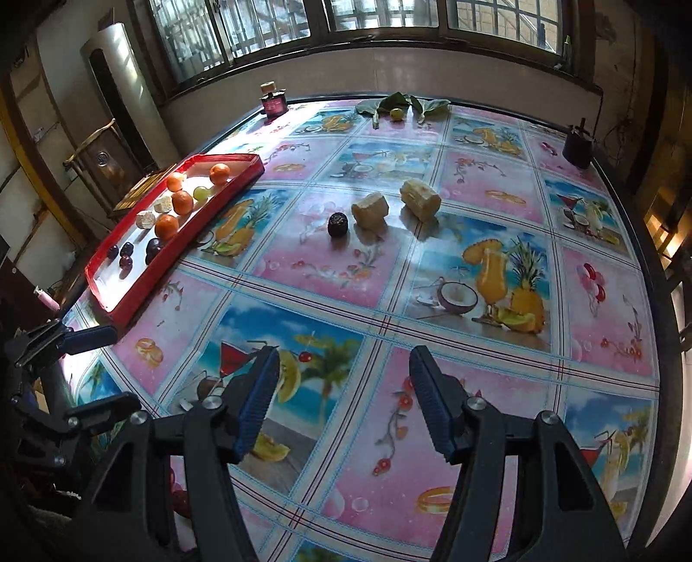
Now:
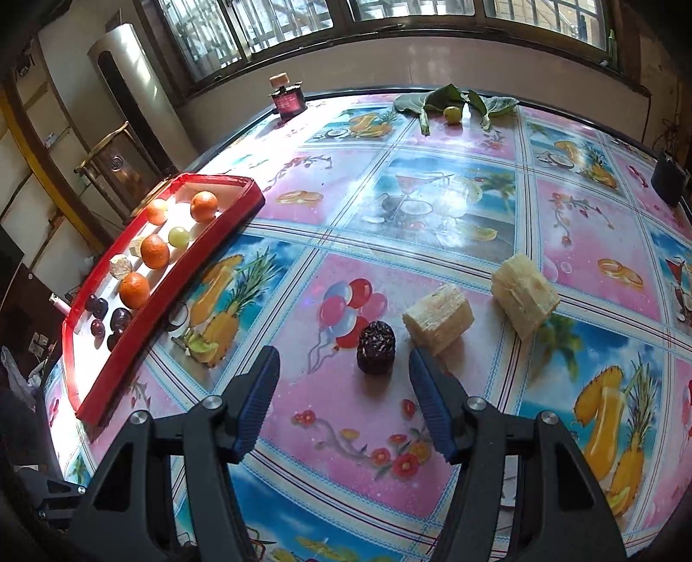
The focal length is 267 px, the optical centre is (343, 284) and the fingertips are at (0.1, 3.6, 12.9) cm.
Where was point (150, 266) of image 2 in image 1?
[178, 212]
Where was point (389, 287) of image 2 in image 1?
[345, 204]
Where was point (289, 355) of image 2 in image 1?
[289, 237]
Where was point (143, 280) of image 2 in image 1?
[175, 219]
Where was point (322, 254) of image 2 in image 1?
[306, 193]
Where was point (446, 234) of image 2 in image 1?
[380, 180]
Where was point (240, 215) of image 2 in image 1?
[249, 178]
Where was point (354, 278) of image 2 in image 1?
[325, 201]
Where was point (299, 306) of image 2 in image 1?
[293, 217]
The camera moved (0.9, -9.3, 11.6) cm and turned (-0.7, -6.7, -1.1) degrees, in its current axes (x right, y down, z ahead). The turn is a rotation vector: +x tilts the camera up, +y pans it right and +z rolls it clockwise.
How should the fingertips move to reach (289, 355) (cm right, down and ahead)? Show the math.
In image 1: (289, 237)
Lens distortion: small
Corrected for the turn = (289, 237) rotated by (0.7, 6.7, 1.1) degrees = (322, 234)
Parallax in y = 234 - 355 = -121 px
Pixels from centre = 234 - 284 = -50 px
Depth = (focal length * move down - pixels from centre * move ahead) / parallax = (267 * (-9.3) - (-50) * 11.6) / (-121) = (-2483.1 - (-580)) / (-121) = -1903.1 / (-121) = 15.7 cm
Right of the camera: about -3.3 cm
Down from the camera: about 4.3 cm
Offset = (right, down, depth) - fingertips = (-3.3, 4.3, 15.7) - (0.1, 3.6, 12.9) = (-3.4, 0.7, 2.8) cm
Is that point where the fingertips would close? no
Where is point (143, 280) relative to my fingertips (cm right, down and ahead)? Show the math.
In image 1: (175, 219)
Lens distortion: too large to triangulate
Depth: about 20.9 cm
Right of the camera: about -19.7 cm
Down from the camera: about -0.4 cm
Offset = (right, down, depth) - fingertips = (-19.7, -0.4, 20.9) - (0.1, 3.6, 12.9) = (-19.8, -4.0, 8.0) cm
Is that point where the fingertips would close? no
